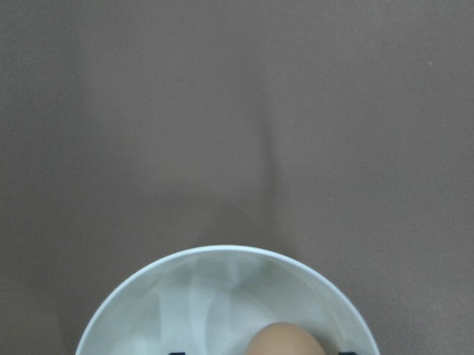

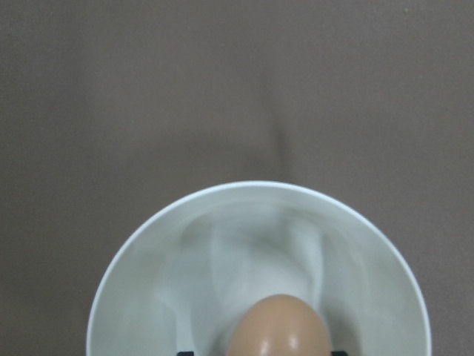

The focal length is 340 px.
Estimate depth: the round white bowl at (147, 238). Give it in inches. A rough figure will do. 6 inches
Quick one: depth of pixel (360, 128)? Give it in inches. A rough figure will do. 6 inches
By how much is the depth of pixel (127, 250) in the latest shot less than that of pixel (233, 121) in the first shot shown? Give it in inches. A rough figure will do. 1 inch
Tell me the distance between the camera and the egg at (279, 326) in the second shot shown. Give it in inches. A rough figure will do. 6 inches
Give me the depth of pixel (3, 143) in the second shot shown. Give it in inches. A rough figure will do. 6 inches
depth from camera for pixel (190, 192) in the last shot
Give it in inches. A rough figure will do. 6 inches
